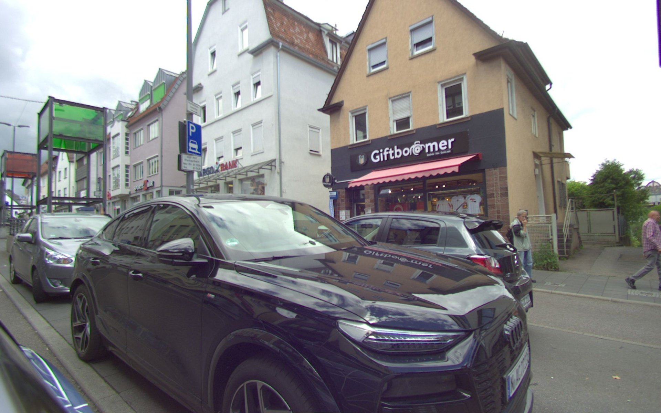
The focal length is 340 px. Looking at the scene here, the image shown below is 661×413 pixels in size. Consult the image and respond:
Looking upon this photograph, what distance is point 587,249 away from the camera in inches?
530

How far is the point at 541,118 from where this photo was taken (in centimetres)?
1545

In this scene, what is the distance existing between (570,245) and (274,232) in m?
12.3

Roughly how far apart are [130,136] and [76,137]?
74.2ft

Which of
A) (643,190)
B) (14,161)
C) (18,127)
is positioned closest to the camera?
(14,161)

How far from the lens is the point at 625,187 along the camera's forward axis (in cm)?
2116

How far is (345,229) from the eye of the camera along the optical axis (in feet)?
10.7

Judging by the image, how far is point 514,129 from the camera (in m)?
11.7

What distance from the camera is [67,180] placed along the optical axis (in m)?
49.4

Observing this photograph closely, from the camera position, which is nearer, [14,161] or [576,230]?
[576,230]

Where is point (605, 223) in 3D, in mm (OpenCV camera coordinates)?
(14069, 878, 17278)

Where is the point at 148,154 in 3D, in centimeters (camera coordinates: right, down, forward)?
(-1538, -429, 2987)

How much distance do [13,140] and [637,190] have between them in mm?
44194

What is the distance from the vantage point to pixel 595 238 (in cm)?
1751

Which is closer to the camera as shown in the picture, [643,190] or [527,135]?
[527,135]

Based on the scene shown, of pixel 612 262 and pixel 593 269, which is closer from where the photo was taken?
pixel 593 269

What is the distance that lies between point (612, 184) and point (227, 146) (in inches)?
936

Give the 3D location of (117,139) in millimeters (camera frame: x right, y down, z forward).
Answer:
(-20331, -6244, 33556)

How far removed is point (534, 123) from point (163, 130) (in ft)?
85.3

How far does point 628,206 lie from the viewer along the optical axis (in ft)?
67.7

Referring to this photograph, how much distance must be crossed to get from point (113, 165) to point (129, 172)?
2.39 m

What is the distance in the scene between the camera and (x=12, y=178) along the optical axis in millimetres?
24495

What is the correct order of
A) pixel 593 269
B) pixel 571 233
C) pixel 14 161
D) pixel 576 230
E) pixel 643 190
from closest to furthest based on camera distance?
1. pixel 593 269
2. pixel 571 233
3. pixel 576 230
4. pixel 14 161
5. pixel 643 190
